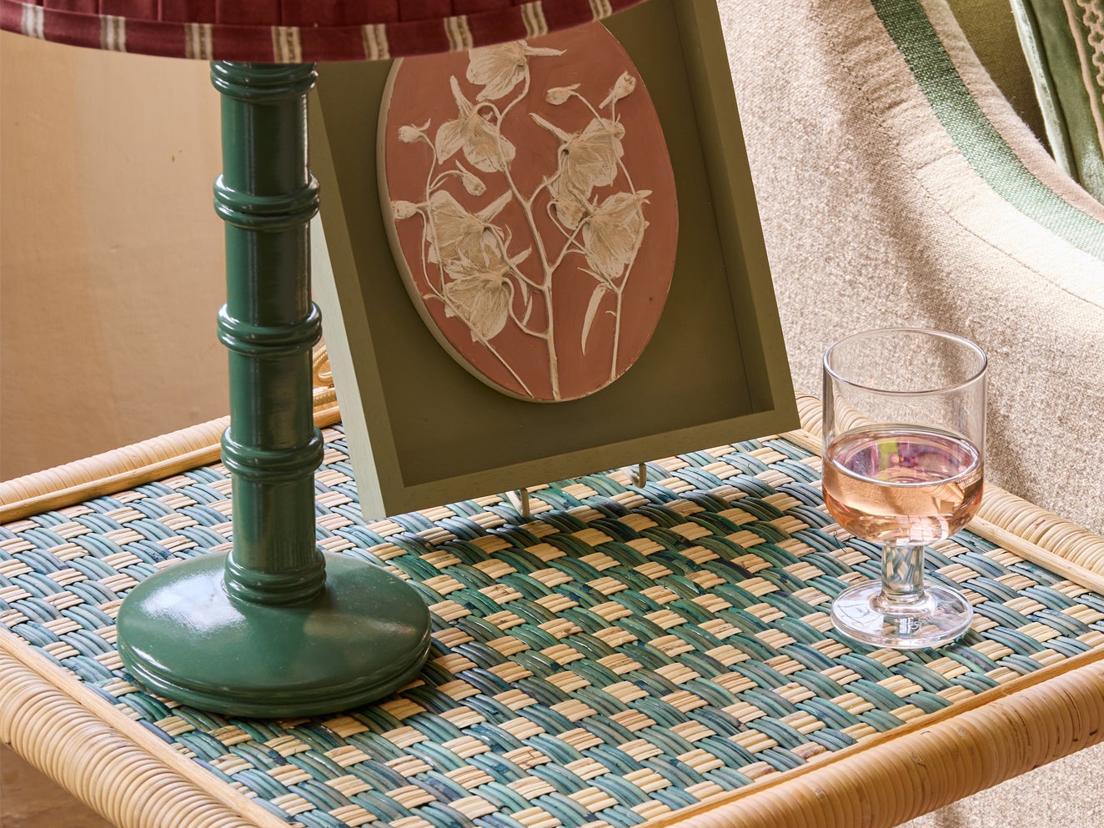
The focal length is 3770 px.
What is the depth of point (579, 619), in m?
1.573
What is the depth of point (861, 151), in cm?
189.3
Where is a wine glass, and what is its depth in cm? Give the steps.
Location: (901, 474)
Edge pixels: (901, 328), (901, 644)
Apparent span = 644 - 328 = 316 px
True span ≈ 13.0 cm
Distance = focal length · true span / apparent span = 3770 · 13.0 / 316 = 155.1 cm
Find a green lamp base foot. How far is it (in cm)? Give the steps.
Location: (272, 640)
Edge pixels: (117, 640), (426, 640)
Apparent span = 426 - 117 = 309 px
True span ≈ 12.3 cm
Distance = focal length · true span / apparent span = 3770 · 12.3 / 309 = 150.1 cm
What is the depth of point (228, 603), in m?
1.516
